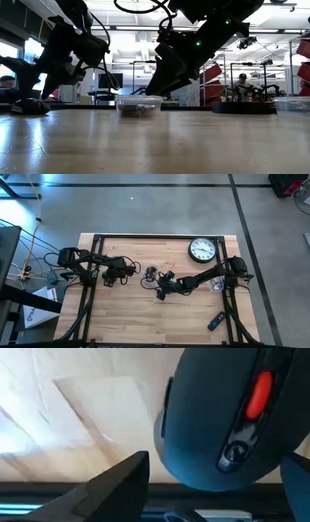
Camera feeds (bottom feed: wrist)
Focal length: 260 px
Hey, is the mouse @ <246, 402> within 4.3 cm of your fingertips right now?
Yes
